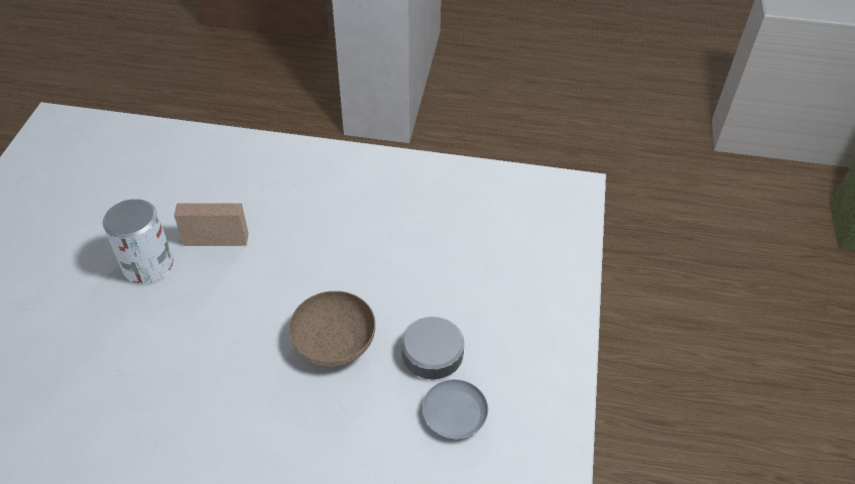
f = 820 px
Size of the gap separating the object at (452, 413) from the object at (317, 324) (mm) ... 100
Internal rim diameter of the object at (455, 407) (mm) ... 83
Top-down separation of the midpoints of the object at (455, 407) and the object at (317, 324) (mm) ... 200
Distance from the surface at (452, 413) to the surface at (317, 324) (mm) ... 233
